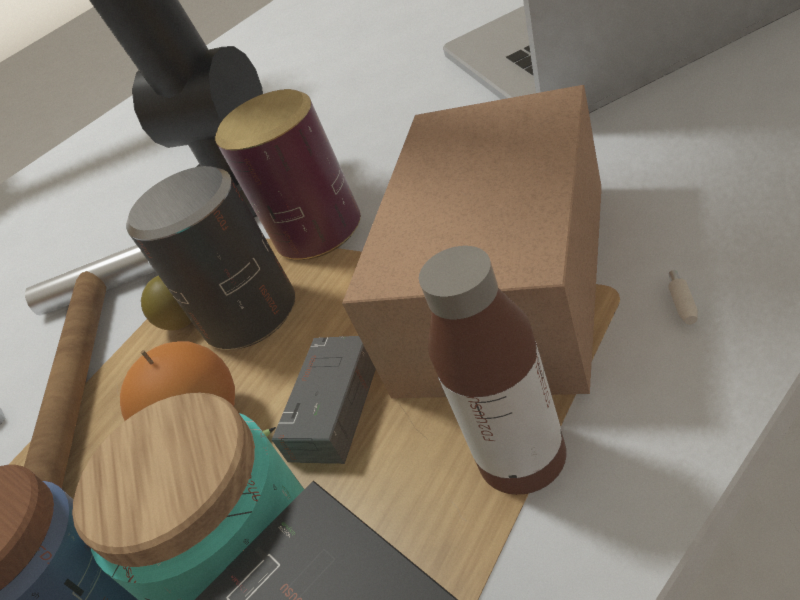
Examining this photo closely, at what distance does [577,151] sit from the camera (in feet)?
1.358

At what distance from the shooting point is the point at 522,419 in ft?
1.066

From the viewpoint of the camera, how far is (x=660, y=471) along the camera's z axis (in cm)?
34.8

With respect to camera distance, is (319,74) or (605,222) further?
(319,74)

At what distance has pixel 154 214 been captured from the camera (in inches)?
18.13

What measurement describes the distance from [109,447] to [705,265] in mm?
341

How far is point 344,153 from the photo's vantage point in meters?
0.674

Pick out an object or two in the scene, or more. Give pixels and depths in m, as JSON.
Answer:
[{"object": "bottle", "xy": [491, 372], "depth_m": 0.302}]

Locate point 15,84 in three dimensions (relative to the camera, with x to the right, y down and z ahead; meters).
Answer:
(-1.993, -1.117, 3.792)

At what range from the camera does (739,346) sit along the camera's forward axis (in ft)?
1.261

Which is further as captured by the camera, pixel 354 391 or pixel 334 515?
pixel 354 391

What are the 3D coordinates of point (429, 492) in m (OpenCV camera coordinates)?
(0.015, 0.100, 0.379)

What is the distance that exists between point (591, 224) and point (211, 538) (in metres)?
0.283

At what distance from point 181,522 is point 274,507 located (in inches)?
1.80

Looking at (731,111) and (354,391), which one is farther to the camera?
(731,111)

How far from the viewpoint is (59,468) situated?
0.463 metres

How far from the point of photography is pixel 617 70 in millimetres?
570

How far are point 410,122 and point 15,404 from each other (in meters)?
0.406
